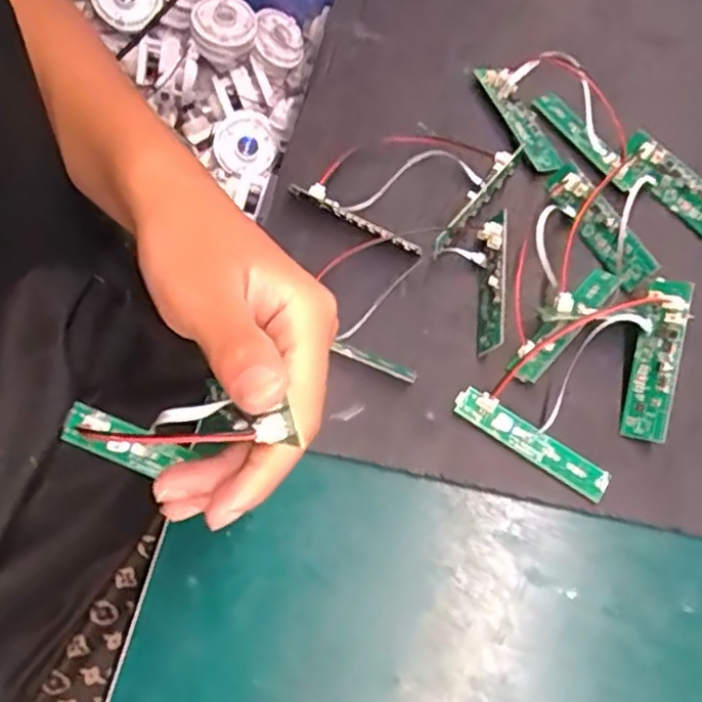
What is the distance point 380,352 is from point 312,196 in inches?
3.87

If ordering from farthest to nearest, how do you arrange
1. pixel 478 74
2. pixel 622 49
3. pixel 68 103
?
1. pixel 622 49
2. pixel 478 74
3. pixel 68 103

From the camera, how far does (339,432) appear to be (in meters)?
0.368

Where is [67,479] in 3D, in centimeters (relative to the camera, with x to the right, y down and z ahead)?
(-15.3, 6.9, 38.3)

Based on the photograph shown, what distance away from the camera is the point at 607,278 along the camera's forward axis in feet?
1.284

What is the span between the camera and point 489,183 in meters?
0.403

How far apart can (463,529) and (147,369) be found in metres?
0.190

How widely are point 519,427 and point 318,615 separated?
0.136m

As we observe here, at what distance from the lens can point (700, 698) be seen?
1.053ft

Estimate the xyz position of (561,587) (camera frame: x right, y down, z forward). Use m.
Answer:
(0.101, 0.114, 0.342)

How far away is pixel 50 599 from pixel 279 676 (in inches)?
5.72

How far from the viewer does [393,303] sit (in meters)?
0.399

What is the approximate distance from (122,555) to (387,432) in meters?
0.167

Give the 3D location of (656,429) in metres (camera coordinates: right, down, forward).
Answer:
(0.152, 0.039, 0.354)

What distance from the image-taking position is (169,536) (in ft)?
1.156

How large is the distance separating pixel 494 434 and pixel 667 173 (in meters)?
0.183

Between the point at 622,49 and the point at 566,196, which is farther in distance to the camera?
the point at 622,49

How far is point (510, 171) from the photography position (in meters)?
0.404

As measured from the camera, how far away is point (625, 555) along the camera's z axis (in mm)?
348

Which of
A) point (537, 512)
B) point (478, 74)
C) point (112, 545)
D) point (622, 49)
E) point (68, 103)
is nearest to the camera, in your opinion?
point (68, 103)

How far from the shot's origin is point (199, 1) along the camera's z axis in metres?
0.764

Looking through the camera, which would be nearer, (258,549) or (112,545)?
(258,549)

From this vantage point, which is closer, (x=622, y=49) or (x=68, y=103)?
(x=68, y=103)
